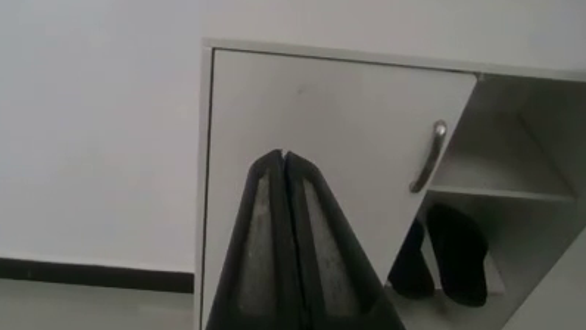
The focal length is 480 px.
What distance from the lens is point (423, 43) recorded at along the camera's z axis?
18.00 inches

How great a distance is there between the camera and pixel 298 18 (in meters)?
0.455

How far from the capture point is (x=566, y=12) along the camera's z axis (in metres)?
0.592

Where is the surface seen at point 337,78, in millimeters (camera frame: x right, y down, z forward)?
(37, -75, 435)

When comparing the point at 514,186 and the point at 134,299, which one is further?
the point at 134,299

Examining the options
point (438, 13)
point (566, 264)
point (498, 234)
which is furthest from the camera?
point (498, 234)

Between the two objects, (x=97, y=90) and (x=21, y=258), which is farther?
(x=21, y=258)

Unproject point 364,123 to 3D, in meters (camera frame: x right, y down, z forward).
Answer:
(0.065, -0.039, 0.467)

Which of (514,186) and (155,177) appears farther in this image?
(155,177)

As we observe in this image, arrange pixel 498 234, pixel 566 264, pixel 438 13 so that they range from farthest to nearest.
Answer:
pixel 498 234
pixel 566 264
pixel 438 13

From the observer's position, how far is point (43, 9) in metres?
0.654

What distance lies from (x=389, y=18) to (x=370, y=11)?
22 mm

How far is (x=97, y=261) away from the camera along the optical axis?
0.981 meters

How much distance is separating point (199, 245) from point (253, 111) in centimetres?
19.1

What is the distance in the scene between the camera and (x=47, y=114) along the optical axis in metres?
0.755

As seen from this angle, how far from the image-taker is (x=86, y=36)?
26.79 inches

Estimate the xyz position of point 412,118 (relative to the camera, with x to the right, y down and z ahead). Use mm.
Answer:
(110, -43, 469)

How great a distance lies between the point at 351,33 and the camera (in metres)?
0.449

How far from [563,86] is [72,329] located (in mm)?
966

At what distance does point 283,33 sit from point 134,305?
78.5 cm

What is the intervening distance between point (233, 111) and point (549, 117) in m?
0.524

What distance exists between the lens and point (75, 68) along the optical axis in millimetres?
709

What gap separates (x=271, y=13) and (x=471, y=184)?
1.115 ft
